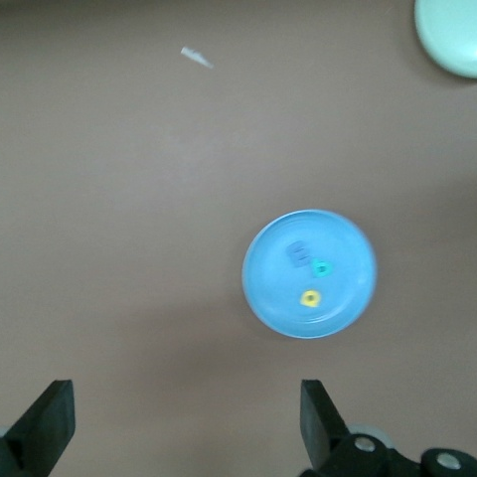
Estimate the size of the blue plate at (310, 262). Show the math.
Physical size ≈ 20.1 cm
Edges: (242, 274), (376, 274)
Apparent size = 376 − 242 = 134 px
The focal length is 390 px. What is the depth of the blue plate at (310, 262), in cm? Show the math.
Distance from the camera = focal length × physical size ÷ apparent size = 390 × 20.1 ÷ 134 = 58.5 cm
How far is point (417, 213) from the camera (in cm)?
59.5
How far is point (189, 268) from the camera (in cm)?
60.6
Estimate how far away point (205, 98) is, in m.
0.584
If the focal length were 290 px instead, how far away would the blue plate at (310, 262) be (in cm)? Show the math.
Distance from the camera = focal length × physical size ÷ apparent size = 290 × 20.1 ÷ 134 = 43.5 cm
